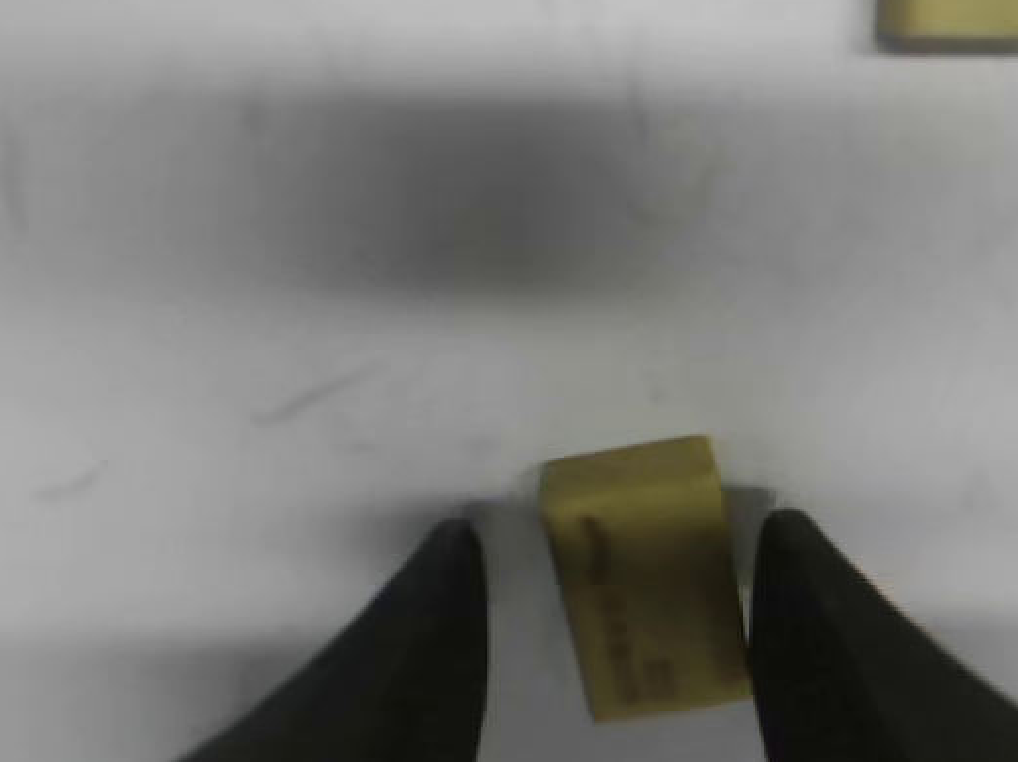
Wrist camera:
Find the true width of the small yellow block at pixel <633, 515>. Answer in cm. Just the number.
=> 2.0
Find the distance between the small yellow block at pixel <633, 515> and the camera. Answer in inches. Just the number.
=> 4.3
